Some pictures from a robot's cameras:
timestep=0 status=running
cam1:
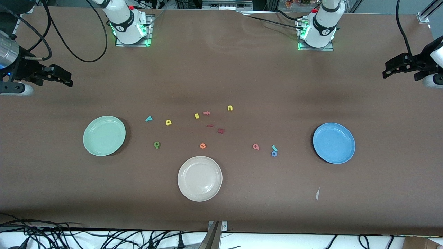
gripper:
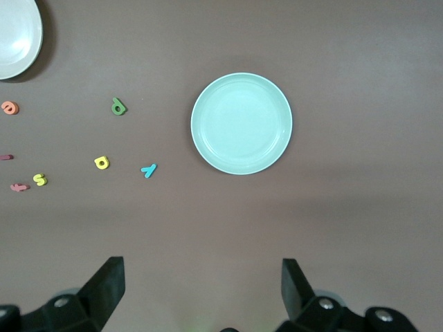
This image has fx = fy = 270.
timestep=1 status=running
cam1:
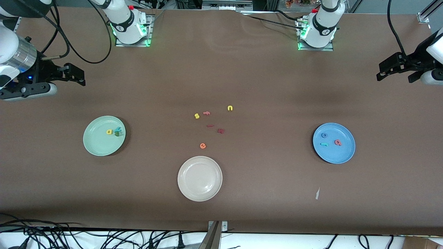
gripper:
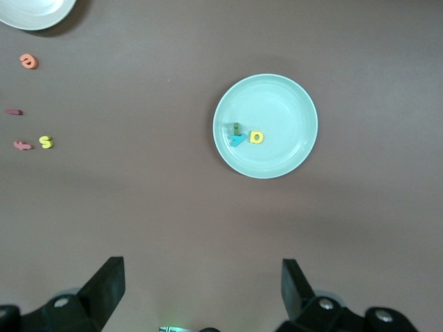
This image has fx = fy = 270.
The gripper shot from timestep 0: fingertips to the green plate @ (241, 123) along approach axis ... 0.394 m.
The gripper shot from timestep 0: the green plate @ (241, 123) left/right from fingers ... Right by 0.052 m.
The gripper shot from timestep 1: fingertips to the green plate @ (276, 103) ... 0.414 m.
